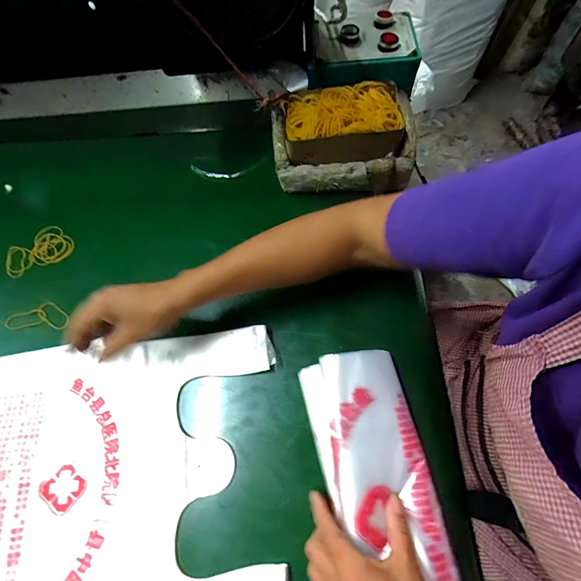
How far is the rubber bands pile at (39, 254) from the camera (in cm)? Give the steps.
Edges: (5, 272), (71, 237)
Actual span ≈ 11.3 cm
Apparent span = √((71 - 5)² + (272 - 237)²) = 75 px
Focal length ≈ 330 px
Depth = focal length × actual span / apparent span = 330 × 11.3 / 75 = 49.7 cm
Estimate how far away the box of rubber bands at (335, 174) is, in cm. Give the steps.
Edges: (272, 138), (416, 138)
Actual span ≈ 21.7 cm
Apparent span = 416 - 272 = 144 px
Depth = focal length × actual span / apparent span = 330 × 21.7 / 144 = 49.7 cm
